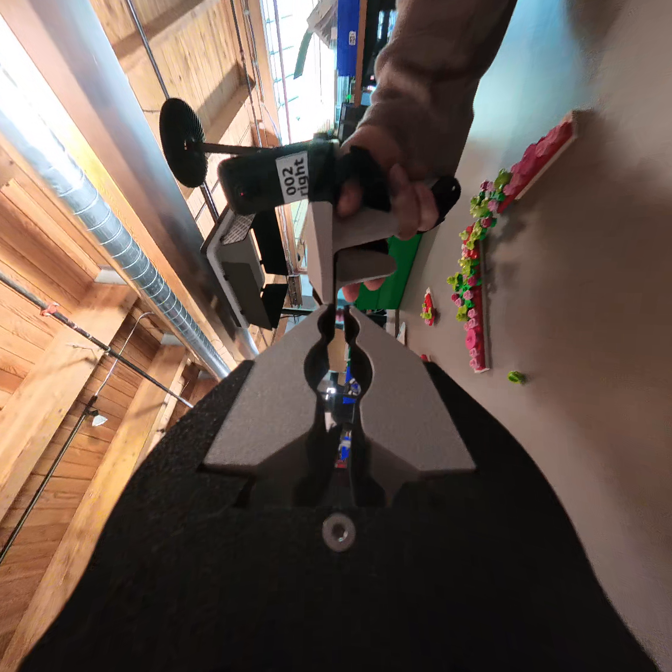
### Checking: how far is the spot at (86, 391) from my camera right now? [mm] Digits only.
2811

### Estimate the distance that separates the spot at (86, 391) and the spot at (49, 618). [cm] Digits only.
192.7

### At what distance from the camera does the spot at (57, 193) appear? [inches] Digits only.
65.2

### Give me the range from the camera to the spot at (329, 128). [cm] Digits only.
482.8

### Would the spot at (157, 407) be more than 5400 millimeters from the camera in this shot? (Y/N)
N

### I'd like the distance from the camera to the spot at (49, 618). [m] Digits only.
2.445

